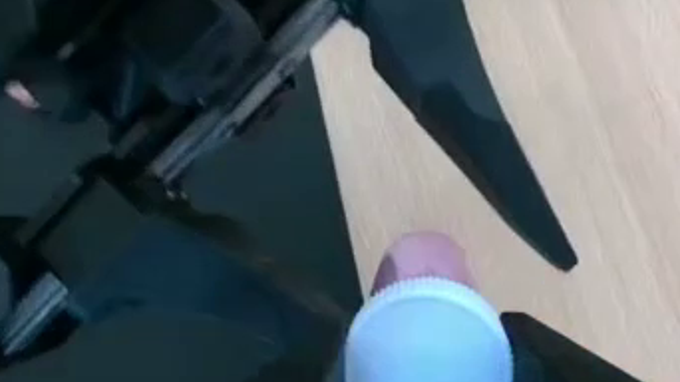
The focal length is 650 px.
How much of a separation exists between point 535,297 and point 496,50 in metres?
0.103

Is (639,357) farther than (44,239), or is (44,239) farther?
(639,357)

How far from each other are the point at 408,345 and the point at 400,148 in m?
0.165

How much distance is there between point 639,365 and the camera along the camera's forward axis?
0.690 feet

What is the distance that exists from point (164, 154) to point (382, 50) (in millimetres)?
57

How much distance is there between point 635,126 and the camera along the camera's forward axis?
242 millimetres

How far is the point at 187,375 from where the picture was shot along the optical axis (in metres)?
0.391

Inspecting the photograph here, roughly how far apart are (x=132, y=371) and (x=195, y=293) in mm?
288

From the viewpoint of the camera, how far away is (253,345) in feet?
1.280

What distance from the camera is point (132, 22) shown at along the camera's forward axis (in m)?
0.133

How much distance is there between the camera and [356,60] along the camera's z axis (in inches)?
10.89

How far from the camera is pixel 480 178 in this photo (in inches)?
5.78

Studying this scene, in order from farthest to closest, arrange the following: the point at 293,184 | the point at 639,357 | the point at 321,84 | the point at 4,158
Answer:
the point at 4,158
the point at 293,184
the point at 321,84
the point at 639,357

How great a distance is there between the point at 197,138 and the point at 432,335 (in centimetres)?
8.4

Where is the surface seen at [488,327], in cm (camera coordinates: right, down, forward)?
(2.3, 2.1, 9.6)

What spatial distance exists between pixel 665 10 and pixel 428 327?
219mm

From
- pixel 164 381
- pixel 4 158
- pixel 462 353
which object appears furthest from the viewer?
pixel 4 158

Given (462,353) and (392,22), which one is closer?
(462,353)

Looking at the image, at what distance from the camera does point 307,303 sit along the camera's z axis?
14.7 cm

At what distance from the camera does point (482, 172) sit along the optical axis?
0.474 ft

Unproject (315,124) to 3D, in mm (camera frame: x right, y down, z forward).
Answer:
(-17, -45, 442)

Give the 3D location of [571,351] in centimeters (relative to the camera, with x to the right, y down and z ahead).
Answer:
(3.2, 2.2, 8.6)
